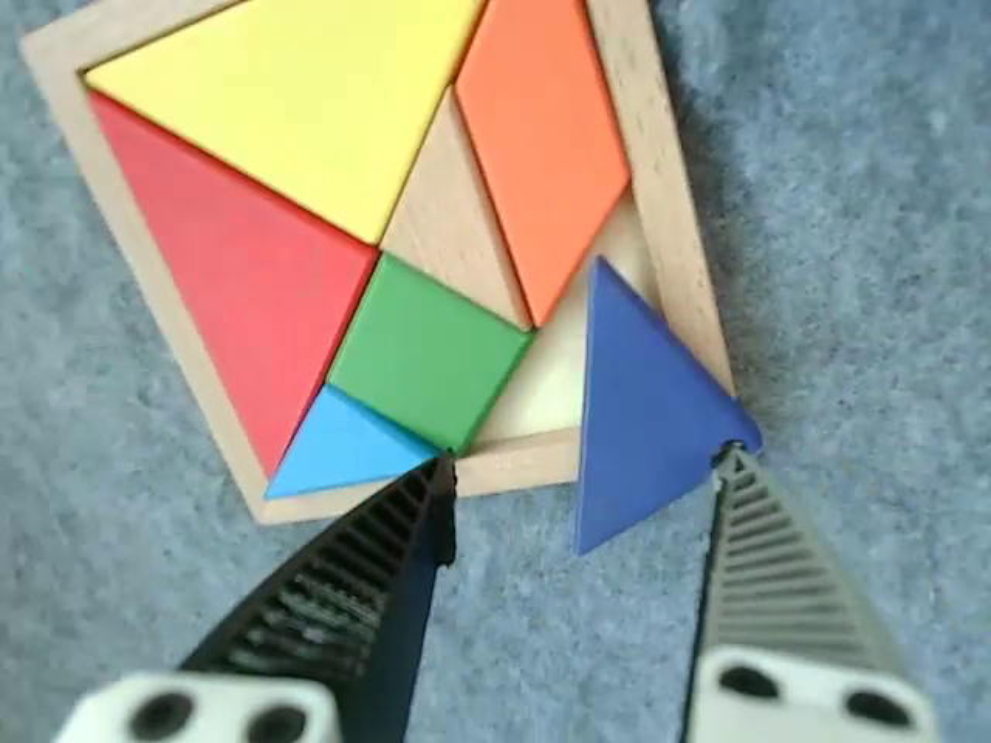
> Tell me the width of the green square in the real world. Answer in a sentence.
The green square is approximately 0.034 m in width.
